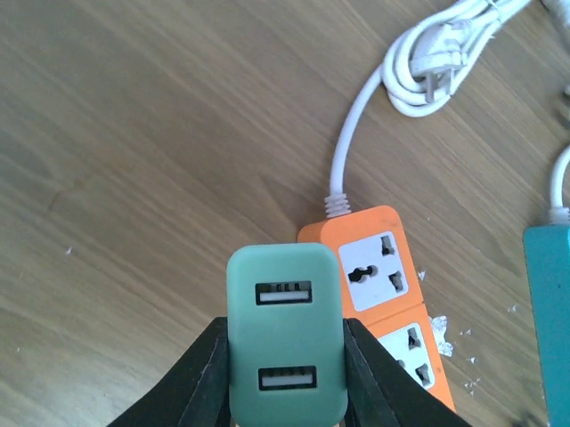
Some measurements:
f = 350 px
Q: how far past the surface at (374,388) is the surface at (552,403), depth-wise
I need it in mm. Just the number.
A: 173
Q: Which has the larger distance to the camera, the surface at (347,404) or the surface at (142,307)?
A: surface at (142,307)
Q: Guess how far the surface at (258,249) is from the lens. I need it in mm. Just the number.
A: 80
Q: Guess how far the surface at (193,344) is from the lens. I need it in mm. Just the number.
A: 80
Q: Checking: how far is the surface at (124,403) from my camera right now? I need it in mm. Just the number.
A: 164
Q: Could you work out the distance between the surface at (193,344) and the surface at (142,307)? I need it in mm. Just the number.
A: 105
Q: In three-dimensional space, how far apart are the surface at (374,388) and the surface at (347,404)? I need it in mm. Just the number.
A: 23
